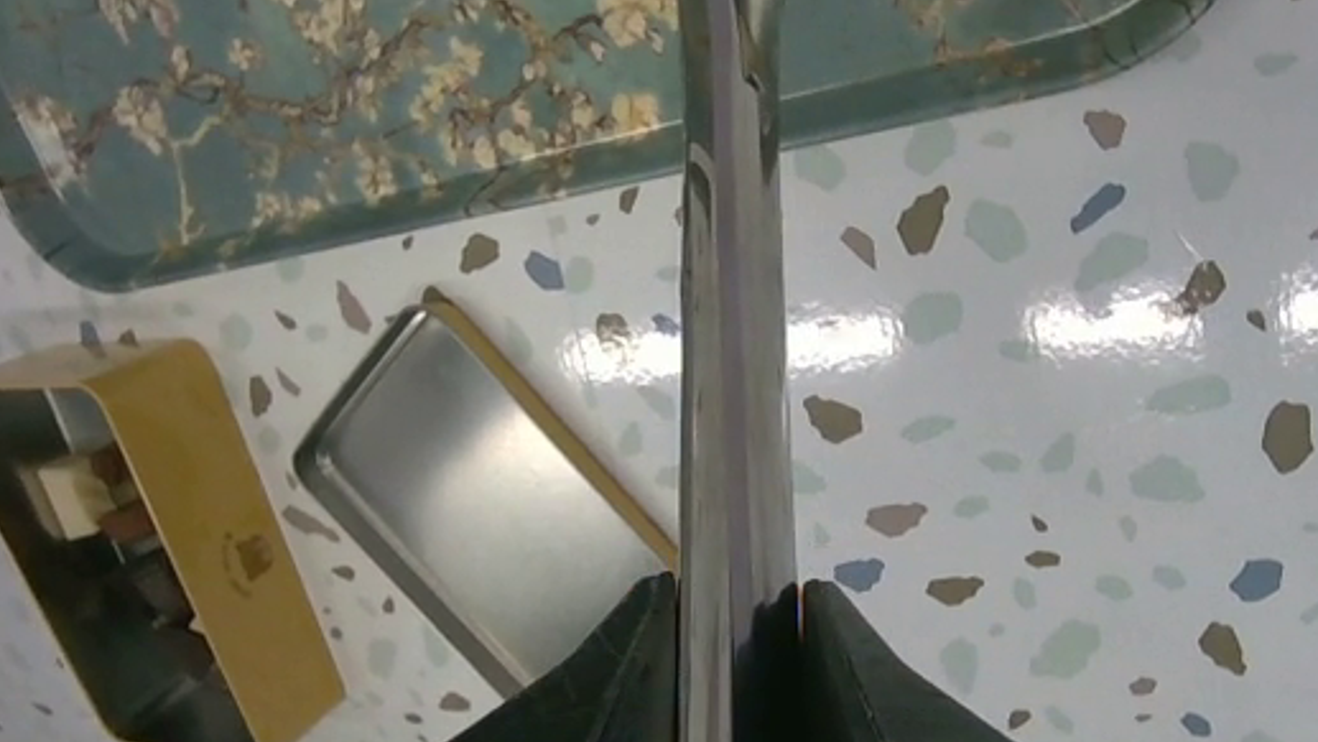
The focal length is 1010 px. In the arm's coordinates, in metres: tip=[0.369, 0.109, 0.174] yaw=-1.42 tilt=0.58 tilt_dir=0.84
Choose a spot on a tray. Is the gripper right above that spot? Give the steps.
Tray: at (210, 57)
Spot straight below the gripper: (964, 317)
Offset right in the image ~ -0.259 m
Offset up in the image ~ 0.066 m
Image right, in the arm's axes = (cos(yaw), sin(yaw)) = (cos(-1.42), sin(-1.42)) = (0.150, -0.989)
Image up, in the arm's axes = (-sin(yaw), cos(yaw)) = (0.989, 0.150)
Move = offset right * image right + offset up * image up = -0.259 * (0.150, -0.989) + 0.066 * (0.989, 0.150) = (0.026, 0.266) m
Target = tip + move = (0.369, 0.109) + (0.026, 0.266) = (0.395, 0.375) m
Length of the move = sqrt(0.026**2 + 0.266**2) = 0.267 m
Lined up (within 0.02 m)? 0.267 >= 0.02, so no
